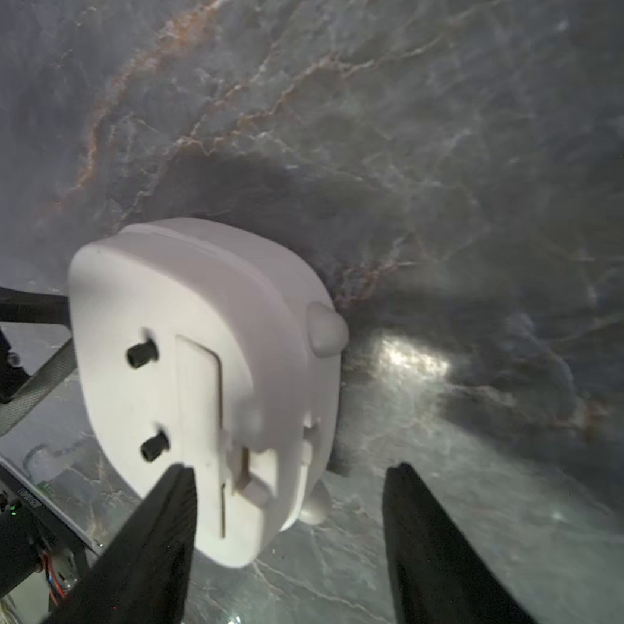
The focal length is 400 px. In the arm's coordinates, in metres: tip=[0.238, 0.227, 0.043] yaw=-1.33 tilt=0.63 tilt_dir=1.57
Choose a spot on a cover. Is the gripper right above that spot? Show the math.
Cover: at (199, 403)
Where the gripper would land: (315, 456)
Offset right in the picture ≈ -0.027 m
Offset up in the picture ≈ 0.012 m
Picture right, in the arm's axes = (cos(yaw), sin(yaw)) = (cos(-1.33), sin(-1.33)) = (0.238, -0.971)
Picture up, in the arm's axes = (-sin(yaw), cos(yaw)) = (0.971, 0.238)
Move = offset right × picture right + offset up × picture up = -0.027 × (0.238, -0.971) + 0.012 × (0.971, 0.238) = (0.005, 0.029) m
Target = tip + move = (0.238, 0.227) + (0.005, 0.029) = (0.243, 0.256) m
Length of the move = √(0.005² + 0.029²) = 0.029 m
Lined up (within 0.02 m)? 0.029 ≥ 0.02, so no
